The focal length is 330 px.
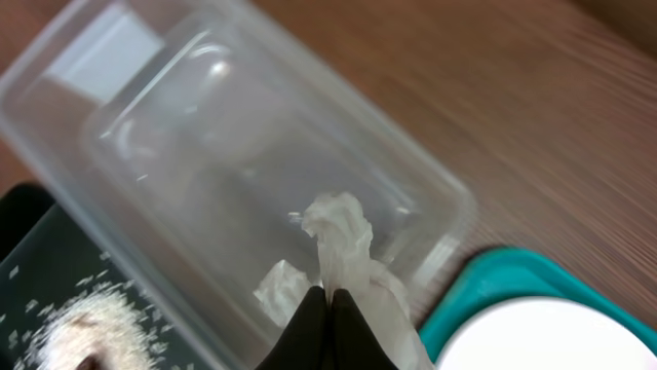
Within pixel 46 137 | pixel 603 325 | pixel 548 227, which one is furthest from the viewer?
pixel 46 137

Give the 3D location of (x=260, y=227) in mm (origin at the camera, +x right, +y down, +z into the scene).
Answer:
(-65, 39, 313)

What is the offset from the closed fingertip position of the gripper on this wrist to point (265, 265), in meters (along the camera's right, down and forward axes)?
(-0.058, 0.040, 0.212)

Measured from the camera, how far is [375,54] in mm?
332

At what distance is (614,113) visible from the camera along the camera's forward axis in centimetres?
30.3

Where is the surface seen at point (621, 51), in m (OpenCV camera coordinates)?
(0.274, -0.126, 0.310)

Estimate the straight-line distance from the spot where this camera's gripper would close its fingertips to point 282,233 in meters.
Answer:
0.22

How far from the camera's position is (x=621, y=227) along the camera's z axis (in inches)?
11.31

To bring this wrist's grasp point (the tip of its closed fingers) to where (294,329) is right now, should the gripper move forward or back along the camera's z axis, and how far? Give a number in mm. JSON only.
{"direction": "back", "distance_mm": 27}

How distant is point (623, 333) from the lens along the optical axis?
0.25 meters

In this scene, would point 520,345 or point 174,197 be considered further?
point 174,197

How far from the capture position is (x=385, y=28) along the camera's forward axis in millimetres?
335

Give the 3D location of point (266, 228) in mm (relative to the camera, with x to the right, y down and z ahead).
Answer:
(-59, 40, 313)

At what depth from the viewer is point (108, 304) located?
31.4cm

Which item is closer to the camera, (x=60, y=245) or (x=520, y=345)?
(x=520, y=345)

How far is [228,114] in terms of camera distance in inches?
13.08

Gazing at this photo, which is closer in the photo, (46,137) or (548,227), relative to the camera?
(548,227)

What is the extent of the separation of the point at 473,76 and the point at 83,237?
1.358 ft

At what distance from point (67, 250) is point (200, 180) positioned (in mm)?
151

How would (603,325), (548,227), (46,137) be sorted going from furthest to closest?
(46,137) > (548,227) > (603,325)

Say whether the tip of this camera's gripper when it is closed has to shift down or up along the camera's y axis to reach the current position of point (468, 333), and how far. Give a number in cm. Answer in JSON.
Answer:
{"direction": "down", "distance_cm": 8.7}

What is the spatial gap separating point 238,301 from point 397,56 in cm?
28.1

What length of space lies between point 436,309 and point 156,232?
27.1 cm

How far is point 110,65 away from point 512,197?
0.39 metres

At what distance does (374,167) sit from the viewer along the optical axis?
0.31 metres

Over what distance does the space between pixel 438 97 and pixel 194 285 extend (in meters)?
0.29

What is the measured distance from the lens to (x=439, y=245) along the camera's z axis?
29.7 cm
